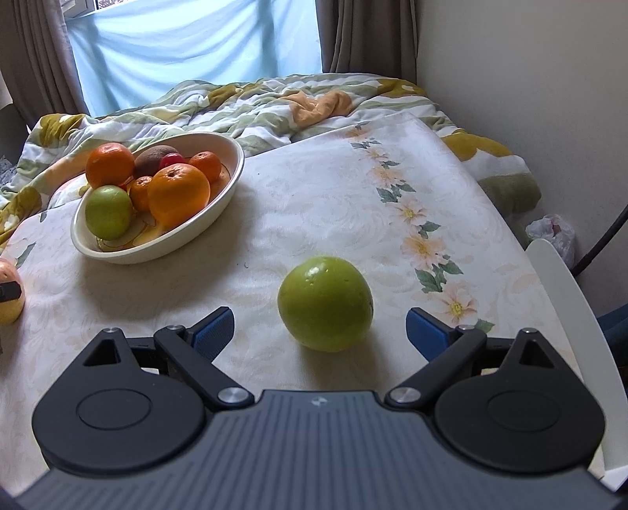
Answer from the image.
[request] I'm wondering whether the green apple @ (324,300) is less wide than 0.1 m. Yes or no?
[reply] yes
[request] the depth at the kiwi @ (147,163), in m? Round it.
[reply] 0.26 m
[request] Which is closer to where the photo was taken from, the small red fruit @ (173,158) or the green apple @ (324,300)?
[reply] the green apple
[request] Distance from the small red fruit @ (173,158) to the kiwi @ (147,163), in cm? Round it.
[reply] 4 cm
